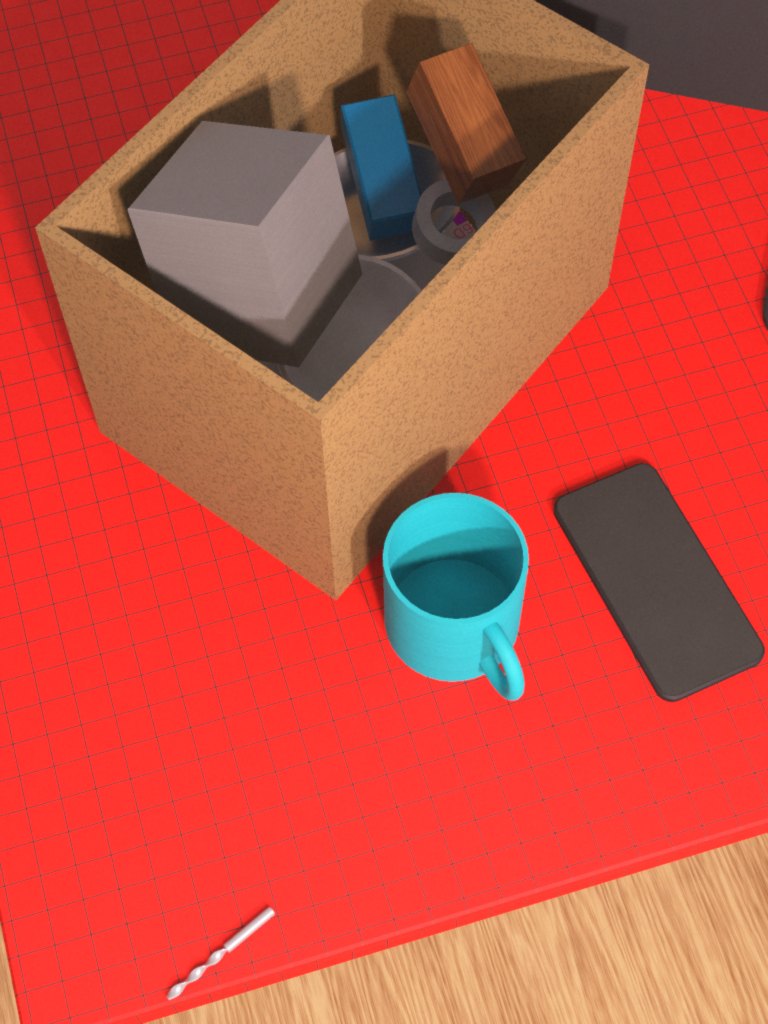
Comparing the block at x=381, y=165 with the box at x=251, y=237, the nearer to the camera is the box.
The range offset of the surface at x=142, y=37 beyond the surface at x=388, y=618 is 261mm.
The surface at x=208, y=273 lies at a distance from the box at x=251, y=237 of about 47mm.
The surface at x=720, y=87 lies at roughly 1048mm from the camera.
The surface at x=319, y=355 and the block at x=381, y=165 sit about 124mm from each other.
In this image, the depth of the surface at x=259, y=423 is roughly 909mm.
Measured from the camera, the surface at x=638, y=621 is 1029mm away.
